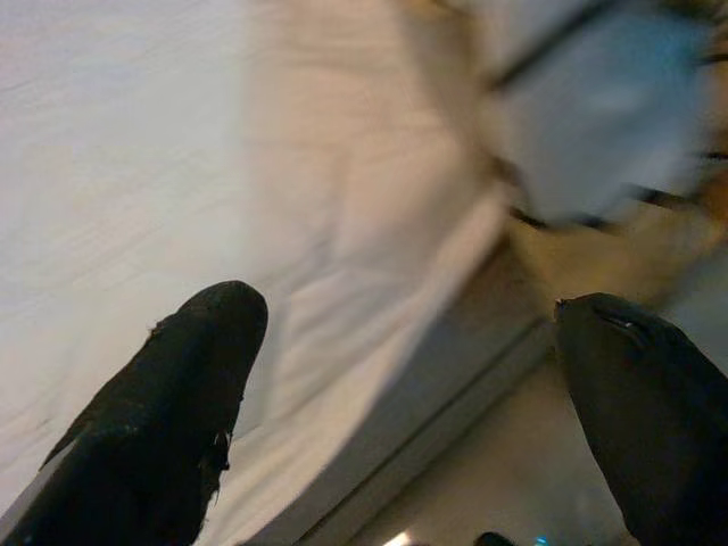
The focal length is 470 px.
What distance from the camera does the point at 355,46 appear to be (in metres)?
0.36

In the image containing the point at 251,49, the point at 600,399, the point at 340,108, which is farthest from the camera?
the point at 251,49

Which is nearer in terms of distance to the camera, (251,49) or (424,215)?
(424,215)

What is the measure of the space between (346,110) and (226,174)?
0.10 m

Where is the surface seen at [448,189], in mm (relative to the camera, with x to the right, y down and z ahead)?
(53, -57, 308)

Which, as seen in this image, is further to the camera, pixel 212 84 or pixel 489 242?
pixel 212 84

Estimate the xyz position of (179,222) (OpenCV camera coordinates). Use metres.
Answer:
(-0.128, -0.036, 0.312)

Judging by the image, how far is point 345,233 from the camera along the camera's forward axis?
300mm

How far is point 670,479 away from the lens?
65 mm

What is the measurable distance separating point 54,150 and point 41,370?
0.628 ft

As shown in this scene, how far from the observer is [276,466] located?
30.5 centimetres

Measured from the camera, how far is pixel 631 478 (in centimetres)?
7.2

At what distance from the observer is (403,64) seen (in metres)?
0.34

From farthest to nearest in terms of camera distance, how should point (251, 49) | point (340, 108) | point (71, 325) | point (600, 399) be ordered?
point (251, 49) > point (340, 108) > point (71, 325) > point (600, 399)

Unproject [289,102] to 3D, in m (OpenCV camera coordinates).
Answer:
(-0.060, -0.130, 0.348)

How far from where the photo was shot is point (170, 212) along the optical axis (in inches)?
12.51

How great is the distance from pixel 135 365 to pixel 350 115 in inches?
11.54

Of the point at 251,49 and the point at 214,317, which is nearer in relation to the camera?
the point at 214,317

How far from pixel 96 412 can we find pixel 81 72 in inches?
18.50

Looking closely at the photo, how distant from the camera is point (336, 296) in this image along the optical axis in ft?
0.98

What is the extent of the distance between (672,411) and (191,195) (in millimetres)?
314

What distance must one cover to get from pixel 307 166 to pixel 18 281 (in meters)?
0.21

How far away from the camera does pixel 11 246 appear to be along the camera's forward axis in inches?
12.86
